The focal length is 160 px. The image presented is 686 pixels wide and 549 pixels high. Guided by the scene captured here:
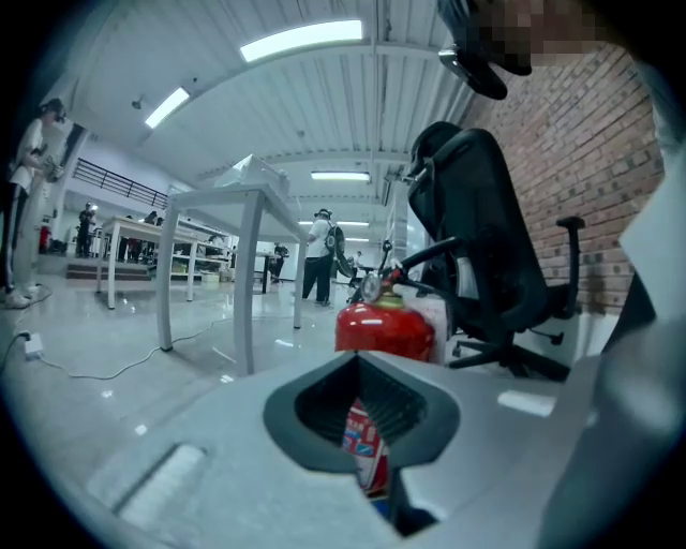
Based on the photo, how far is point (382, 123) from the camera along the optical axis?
2.00 m

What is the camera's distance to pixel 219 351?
64.0 cm

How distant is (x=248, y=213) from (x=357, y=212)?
454.9 cm

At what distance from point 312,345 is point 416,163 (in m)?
1.06

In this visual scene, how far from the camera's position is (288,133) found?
2.26 metres

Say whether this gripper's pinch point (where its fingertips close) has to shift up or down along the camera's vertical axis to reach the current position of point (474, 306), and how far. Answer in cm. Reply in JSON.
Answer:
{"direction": "down", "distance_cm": 7.1}

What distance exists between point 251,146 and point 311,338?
146.41 inches

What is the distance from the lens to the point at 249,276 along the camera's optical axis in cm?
51.4

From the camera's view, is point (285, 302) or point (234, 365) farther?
point (285, 302)

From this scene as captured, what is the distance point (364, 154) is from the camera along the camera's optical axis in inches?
105.04

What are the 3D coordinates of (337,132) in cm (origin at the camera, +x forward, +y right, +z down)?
(225.8, -23.1, -236.8)

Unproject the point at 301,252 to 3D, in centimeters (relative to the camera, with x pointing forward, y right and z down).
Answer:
(122.8, -38.2, -14.5)

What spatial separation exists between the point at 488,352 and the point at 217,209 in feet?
4.90

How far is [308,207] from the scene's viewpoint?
4.69 metres

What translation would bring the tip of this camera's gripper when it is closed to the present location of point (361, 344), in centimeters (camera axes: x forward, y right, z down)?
(4.0, 0.3, 1.9)

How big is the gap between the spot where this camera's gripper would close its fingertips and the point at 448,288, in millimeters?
402

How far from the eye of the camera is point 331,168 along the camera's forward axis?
3.24m

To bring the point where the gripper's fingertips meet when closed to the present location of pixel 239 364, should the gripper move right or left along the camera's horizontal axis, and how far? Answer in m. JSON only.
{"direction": "left", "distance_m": 0.421}

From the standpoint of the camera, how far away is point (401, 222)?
264.1 centimetres

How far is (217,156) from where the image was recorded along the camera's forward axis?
100.01 inches

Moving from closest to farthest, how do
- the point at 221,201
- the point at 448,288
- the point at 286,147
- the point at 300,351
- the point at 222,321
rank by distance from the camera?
the point at 448,288, the point at 221,201, the point at 300,351, the point at 222,321, the point at 286,147

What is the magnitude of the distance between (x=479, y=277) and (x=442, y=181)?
339 millimetres

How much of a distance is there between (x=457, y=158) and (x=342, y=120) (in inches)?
103.87

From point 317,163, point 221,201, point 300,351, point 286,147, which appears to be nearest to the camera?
point 221,201

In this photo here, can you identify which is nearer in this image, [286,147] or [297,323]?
[297,323]

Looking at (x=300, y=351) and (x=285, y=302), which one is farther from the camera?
(x=285, y=302)

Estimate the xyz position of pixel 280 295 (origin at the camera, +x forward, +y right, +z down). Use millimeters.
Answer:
(2722, -1249, 435)
